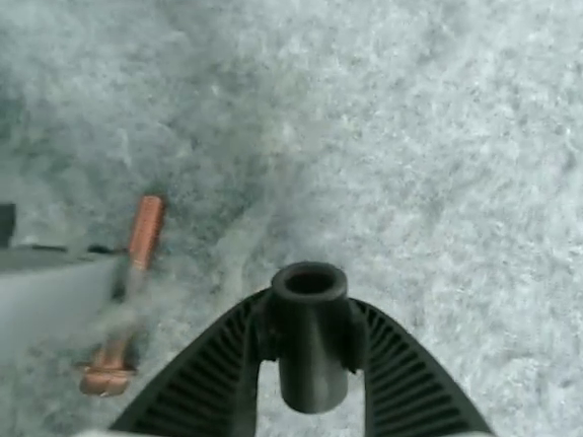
Give the true size of the black sleeve along its longest axis.
[1] 16 cm
[2] 8 cm
[3] 4 cm
[3]
Before I do anything, I need to know how wide the black sleeve is.
[1] 1 cm
[2] 5 cm
[3] 3 cm
[4] 10 cm
[3]
Distance of the black sleeve from the lens?
[1] 11 cm
[2] 16 cm
[3] 6 cm
[4] 8 cm
[1]
